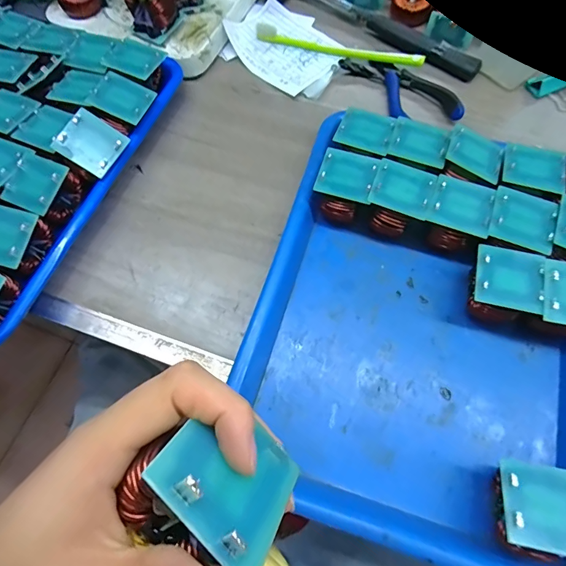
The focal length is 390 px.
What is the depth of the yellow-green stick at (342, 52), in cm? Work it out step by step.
Endpoints: (255, 30), (423, 65)
Actual size: about 18.7 cm
Apparent size = sqrt((423 - 255)^2 + (65 - 30)^2) = 172 px
Distance from the camera = focal length * actual size / apparent size = 390 * 18.7 / 172 = 42.4 cm
